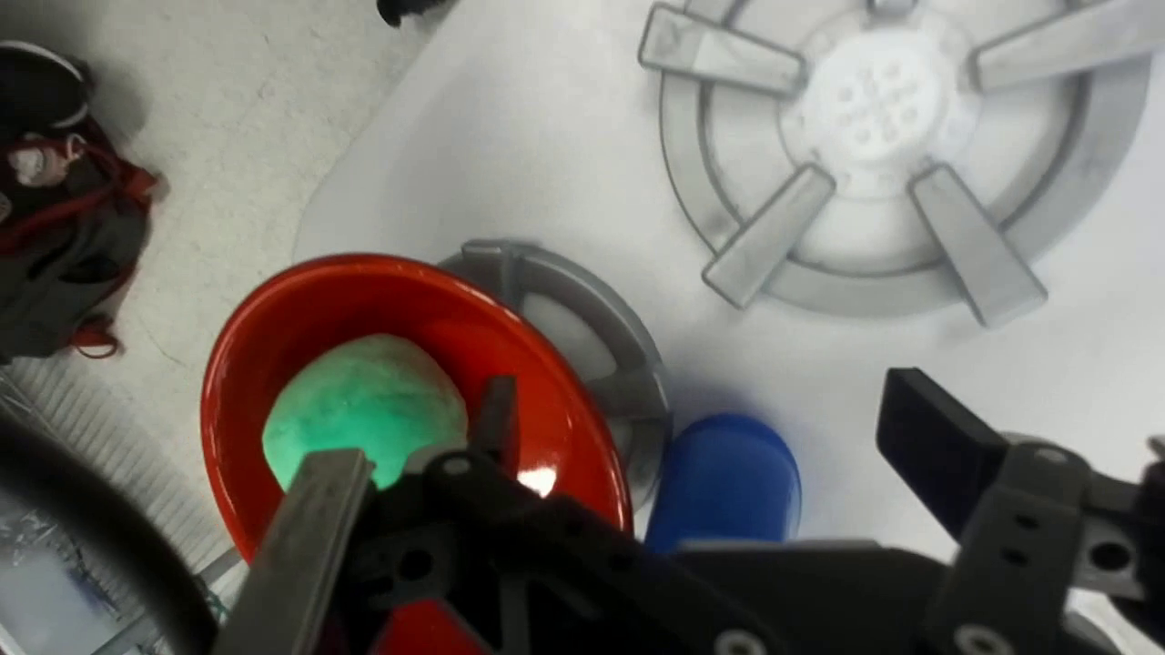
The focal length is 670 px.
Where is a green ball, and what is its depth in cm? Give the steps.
Location: (374, 401)
Edges: (270, 468), (442, 371)
Size in the image = sqrt((442 - 270)**2 + (468 - 371)**2) = 197 px
True size ~ 6.6 cm
Depth = focal length * true size / size in the image = 670 * 6.6 / 197 = 22.4 cm
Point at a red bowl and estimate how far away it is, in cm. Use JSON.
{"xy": [341, 298], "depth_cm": 22.0}
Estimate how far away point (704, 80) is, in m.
0.192
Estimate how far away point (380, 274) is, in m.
0.194
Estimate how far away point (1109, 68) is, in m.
0.172
